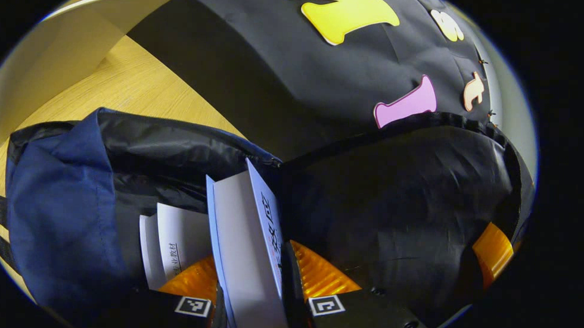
* **the thick book at pixel column 248, row 253 distance to camera (inches):** 3.9
* **point column 298, row 83 distance to camera (inches):** 16.2
* **point column 228, row 116 distance to camera (inches):** 17.3
* **point column 239, row 290 distance to camera (inches):** 3.3
* **point column 265, row 131 distance to camera (inches):** 18.9
* **point column 205, row 302 distance to camera (inches):** 2.3
